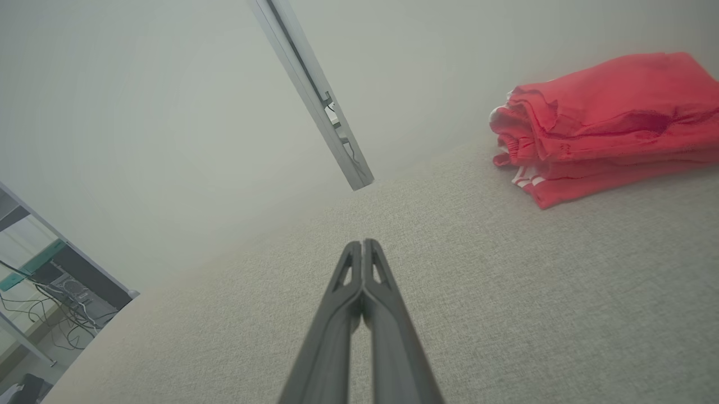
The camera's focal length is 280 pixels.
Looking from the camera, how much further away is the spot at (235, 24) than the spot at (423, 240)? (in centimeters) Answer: 24.0
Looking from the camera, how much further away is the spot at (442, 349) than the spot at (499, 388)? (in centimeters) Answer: 2.9
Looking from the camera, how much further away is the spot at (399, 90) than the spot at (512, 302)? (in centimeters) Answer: 36.3
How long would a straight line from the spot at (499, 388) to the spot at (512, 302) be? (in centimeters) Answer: 5.4
